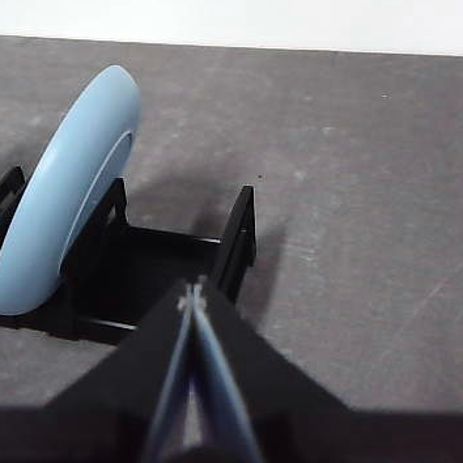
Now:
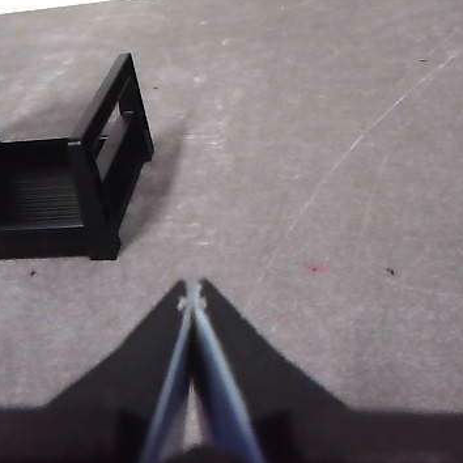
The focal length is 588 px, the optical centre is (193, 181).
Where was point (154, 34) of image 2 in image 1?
[261, 104]
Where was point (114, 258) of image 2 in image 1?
hidden
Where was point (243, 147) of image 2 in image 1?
[335, 270]
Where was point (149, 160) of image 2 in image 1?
[252, 264]
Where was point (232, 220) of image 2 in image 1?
[319, 353]
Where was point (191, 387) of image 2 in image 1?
on the gripper
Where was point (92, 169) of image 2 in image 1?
hidden
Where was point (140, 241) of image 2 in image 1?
hidden
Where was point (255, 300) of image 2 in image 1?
hidden
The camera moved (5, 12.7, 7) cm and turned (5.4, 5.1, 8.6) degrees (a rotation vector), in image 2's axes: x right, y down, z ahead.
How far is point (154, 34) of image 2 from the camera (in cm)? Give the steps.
In image 1: (261, 104)
Lens distortion: small
With the camera's turn undone = (261, 104) rotated by (-5.4, -5.1, -8.6) degrees = (200, 155)
Shift in y = 155 - 34 = 121 px
Pixels from centre = 155 - 181 = -26 px
Depth = (focal length · move down - pixels from centre · move ahead) / shift = (588 · 12.7 - (-26) · 7) / 121 = (7467.6 - (-182)) / 121 = 7649.6 / 121 = 63.2 cm
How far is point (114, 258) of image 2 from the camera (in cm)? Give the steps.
In image 1: hidden, so can't triangulate
Estimated depth ≈ 33.7 cm
